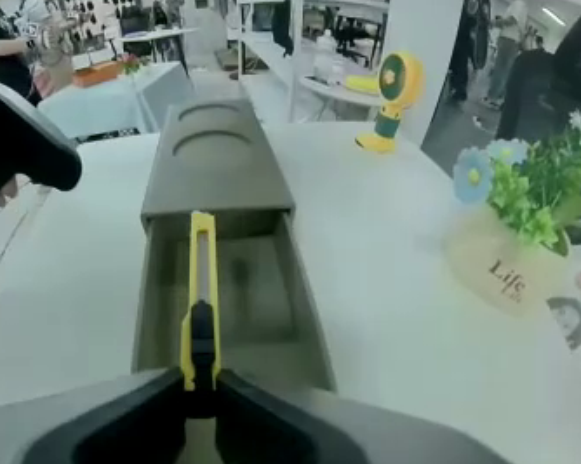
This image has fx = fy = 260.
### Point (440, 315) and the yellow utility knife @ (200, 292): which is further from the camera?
Point (440, 315).

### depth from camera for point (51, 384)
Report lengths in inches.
4.8 inches.

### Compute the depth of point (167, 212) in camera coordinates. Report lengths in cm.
17.5 centimetres.

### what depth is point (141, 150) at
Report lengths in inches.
14.5 inches.

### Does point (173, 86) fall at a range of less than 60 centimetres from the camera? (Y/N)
N.

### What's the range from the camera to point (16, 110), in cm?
8.5 centimetres.

